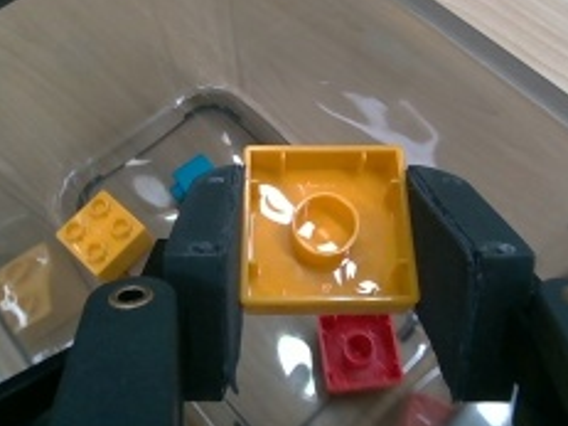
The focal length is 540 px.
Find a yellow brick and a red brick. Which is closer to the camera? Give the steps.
Yellow brick: at (104, 235), depth ≈ 25.3 cm
Red brick: at (357, 350), depth ≈ 22.7 cm
Depths: 22.7 < 25.3
Closer: red brick
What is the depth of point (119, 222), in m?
0.255
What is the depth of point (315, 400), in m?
0.236
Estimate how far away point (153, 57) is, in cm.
29.6
